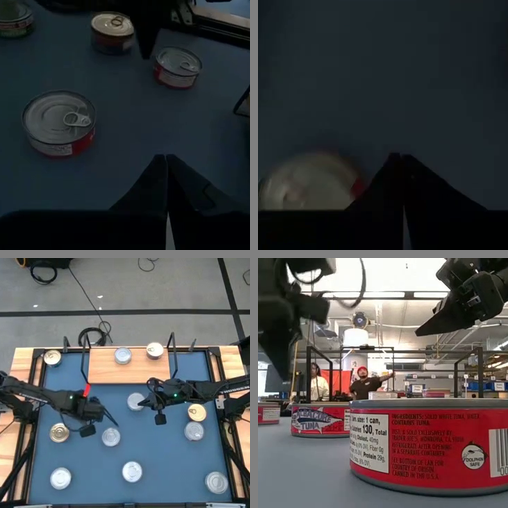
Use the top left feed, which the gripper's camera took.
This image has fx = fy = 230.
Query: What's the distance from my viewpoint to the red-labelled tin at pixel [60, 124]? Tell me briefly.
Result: Somewhere near 27.2 cm.
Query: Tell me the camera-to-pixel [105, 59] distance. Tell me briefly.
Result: The depth is 41.8 cm.
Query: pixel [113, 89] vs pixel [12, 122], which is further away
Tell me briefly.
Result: pixel [113, 89]
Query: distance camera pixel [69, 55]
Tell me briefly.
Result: It's 41.2 cm away.
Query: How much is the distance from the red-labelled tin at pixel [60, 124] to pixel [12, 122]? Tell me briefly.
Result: Straight line: 7.5 cm.
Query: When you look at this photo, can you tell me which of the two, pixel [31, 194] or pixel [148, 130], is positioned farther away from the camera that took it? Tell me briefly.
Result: It would be pixel [148, 130].
